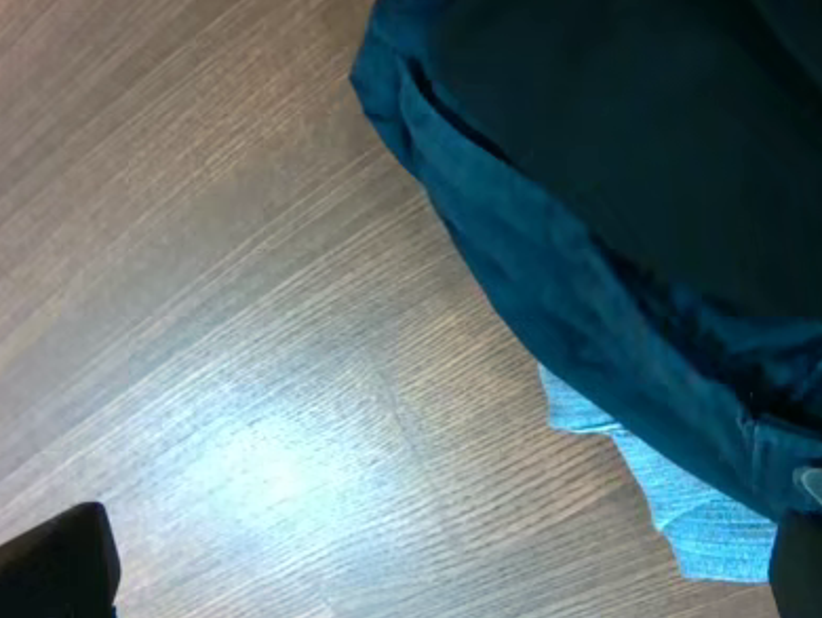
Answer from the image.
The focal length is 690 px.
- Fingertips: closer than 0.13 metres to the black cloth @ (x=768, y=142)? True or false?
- True
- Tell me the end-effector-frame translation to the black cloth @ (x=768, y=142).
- 0.058 metres right / 0.043 metres up / 0.057 metres forward
